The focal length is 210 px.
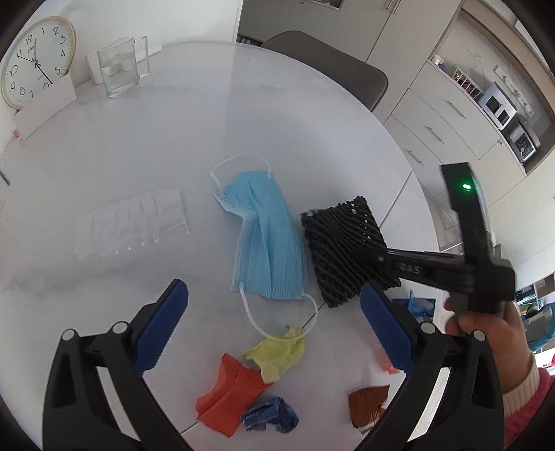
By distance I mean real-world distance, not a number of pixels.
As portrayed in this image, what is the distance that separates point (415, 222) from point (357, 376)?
0.29 m

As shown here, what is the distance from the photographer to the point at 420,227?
13.16 inches

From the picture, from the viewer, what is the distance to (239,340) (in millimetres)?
208

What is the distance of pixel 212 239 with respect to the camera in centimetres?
25.0

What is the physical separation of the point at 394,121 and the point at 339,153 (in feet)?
4.90

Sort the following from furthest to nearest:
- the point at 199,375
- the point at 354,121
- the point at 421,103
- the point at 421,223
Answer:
the point at 421,103 → the point at 354,121 → the point at 421,223 → the point at 199,375

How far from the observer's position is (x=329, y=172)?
1.097ft

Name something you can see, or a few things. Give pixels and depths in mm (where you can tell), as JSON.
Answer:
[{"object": "clock", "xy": [34, 63]}, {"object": "yellow paper wad", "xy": [280, 354], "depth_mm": 187}, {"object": "grey chair", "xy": [330, 68], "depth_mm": 490}, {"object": "clear plastic tray", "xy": [132, 222]}, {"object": "white round table", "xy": [208, 120], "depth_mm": 334}, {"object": "red-orange paper", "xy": [228, 392], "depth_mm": 154}]

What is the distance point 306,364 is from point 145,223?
0.856 feet

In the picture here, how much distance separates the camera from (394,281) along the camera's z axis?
22.2 cm

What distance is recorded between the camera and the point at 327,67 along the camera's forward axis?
493 millimetres

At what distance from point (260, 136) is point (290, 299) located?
10.36 inches

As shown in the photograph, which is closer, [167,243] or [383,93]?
[167,243]

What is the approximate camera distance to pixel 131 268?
0.696 ft

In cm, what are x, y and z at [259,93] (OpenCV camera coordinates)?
(-2.8, -29.9, 40.1)

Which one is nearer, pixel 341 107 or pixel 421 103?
pixel 341 107

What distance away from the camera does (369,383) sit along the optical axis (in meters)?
0.21

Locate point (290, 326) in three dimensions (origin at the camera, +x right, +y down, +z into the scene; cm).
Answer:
(2.0, 11.1, 22.4)
